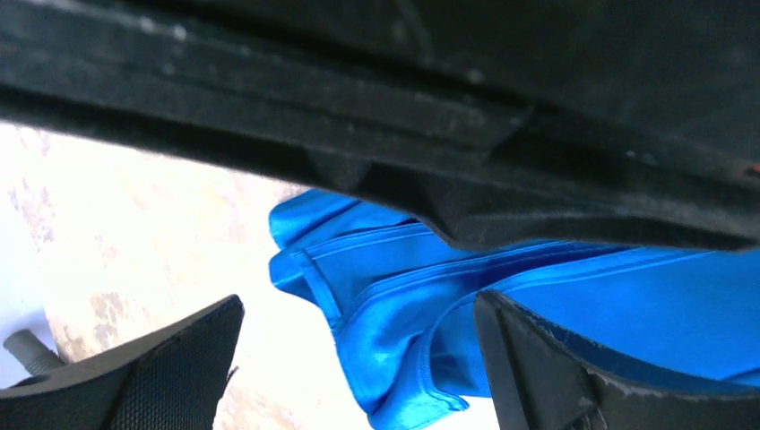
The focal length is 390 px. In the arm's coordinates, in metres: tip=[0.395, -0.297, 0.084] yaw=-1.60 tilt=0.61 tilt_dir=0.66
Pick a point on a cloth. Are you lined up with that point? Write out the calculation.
Cloth: pixel (663, 304)
Where the gripper would land if it went straight down: (412, 234)
Gap right in the picture ≈ 0.107 m
Gap up in the picture ≈ -0.007 m
Picture right, in the arm's axes = (cos(yaw), sin(yaw)) = (cos(-1.60), sin(-1.60)) = (-0.029, -1.000)
Picture up, in the arm's axes = (-sin(yaw), cos(yaw)) = (1.000, -0.029)
Move = gap right × picture right + gap up × picture up = 0.107 × (-0.029, -1.000) + (-0.007) × (1.000, -0.029) = (-0.010, -0.107) m
New position = tip + move = (0.395, -0.297) + (-0.010, -0.107) = (0.385, -0.404) m
Length of the move = √((-0.010)² + (-0.107)²) = 0.107 m
Lined up (within 0.02 m)? 0.107 ≥ 0.02, so no
